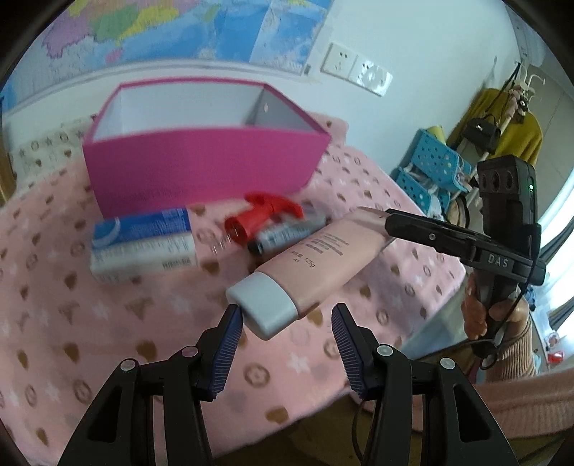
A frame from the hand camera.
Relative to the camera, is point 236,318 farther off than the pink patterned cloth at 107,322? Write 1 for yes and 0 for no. 0
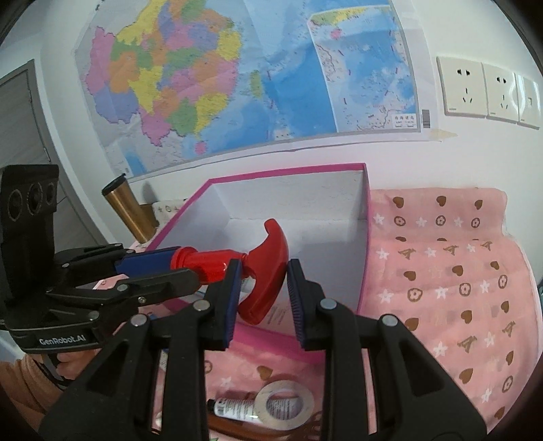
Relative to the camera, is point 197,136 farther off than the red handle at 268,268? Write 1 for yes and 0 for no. 1
